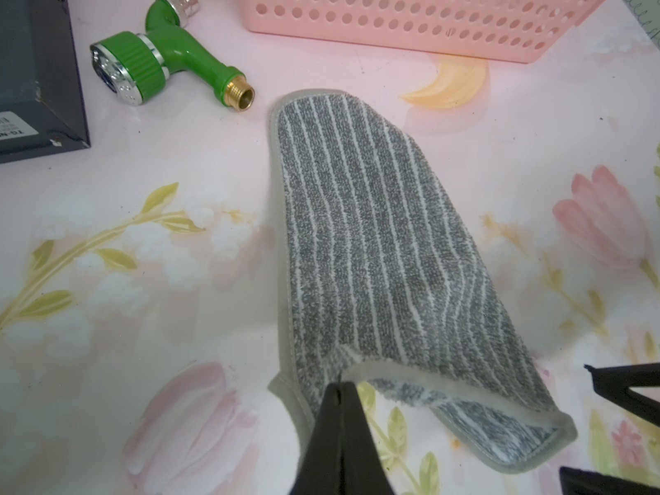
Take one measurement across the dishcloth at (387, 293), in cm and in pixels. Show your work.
True size ≈ 16.9 cm
Edge pixels: (280, 353), (474, 246)
Size in the image = √((474 − 280)² + (353 − 246)²) = 222 px
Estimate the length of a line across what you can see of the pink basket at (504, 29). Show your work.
True size ≈ 29.6 cm
Edge pixels: (255, 31), (564, 31)
Size in the image = 564 − 255 = 309 px
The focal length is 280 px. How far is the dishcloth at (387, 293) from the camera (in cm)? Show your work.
Depth = focal length × true size / size in the image = 280 × 16.9 / 222 = 21.3 cm
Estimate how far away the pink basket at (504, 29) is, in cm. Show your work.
Depth = focal length × true size / size in the image = 280 × 29.6 / 309 = 26.8 cm
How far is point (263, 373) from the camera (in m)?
0.183
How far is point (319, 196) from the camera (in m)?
0.217
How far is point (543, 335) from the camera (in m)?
0.227
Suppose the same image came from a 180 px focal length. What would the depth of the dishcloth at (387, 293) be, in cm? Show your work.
Depth = focal length × true size / size in the image = 180 × 16.9 / 222 = 13.7 cm
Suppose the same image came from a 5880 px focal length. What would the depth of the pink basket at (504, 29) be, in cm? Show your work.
Depth = focal length × true size / size in the image = 5880 × 29.6 / 309 = 563.3 cm
